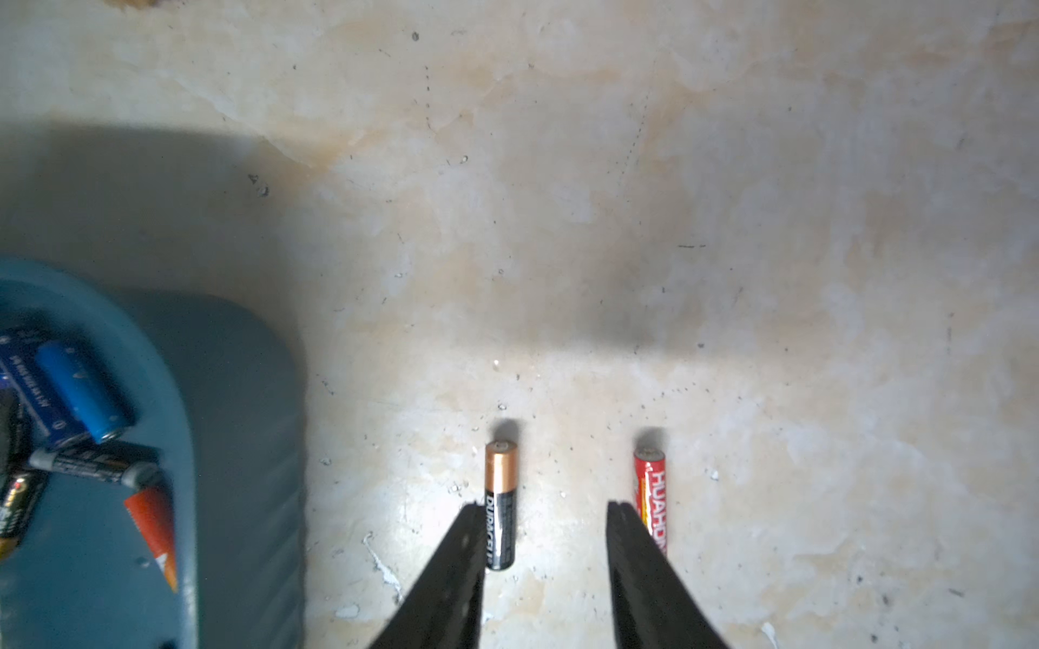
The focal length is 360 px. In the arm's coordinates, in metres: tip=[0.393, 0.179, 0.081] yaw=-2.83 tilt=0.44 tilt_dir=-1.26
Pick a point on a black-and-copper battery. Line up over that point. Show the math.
Black-and-copper battery: at (500, 495)
Spot straight below the gripper: (539, 438)
Offset right in the image: about -0.017 m
Offset up in the image: about -0.019 m
Image right, in the arm's axes = (cos(yaw), sin(yaw)) = (cos(-2.83), sin(-2.83)) = (-0.952, -0.307)
Image up, in the arm's axes = (-sin(yaw), cos(yaw)) = (0.307, -0.952)
Move = offset right * image right + offset up * image up = -0.017 * (-0.952, -0.307) + (-0.019) * (0.307, -0.952) = (0.010, 0.023) m
Target = tip + move = (0.393, 0.179) + (0.010, 0.023) = (0.403, 0.202) m
Distance to move = sqrt(0.010^2 + 0.023^2) = 0.025 m
Lined up already (within 0.02 m)? 0.025 >= 0.02, so no
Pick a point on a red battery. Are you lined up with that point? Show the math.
Red battery: at (651, 484)
Spot straight below the gripper: (539, 438)
Offset right in the image: about 0.047 m
Offset up in the image: about -0.015 m
Image right, in the arm's axes = (cos(yaw), sin(yaw)) = (cos(-2.83), sin(-2.83)) = (-0.952, -0.307)
Image up, in the arm's axes = (-sin(yaw), cos(yaw)) = (0.307, -0.952)
Move = offset right * image right + offset up * image up = 0.047 * (-0.952, -0.307) + (-0.015) * (0.307, -0.952) = (-0.049, 0.000) m
Target = tip + move = (0.393, 0.179) + (-0.049, 0.000) = (0.344, 0.179) m
Distance to move = sqrt((-0.049)^2 + 0.000^2) = 0.049 m
Lined up (within 0.02 m)? 0.049 >= 0.02, so no
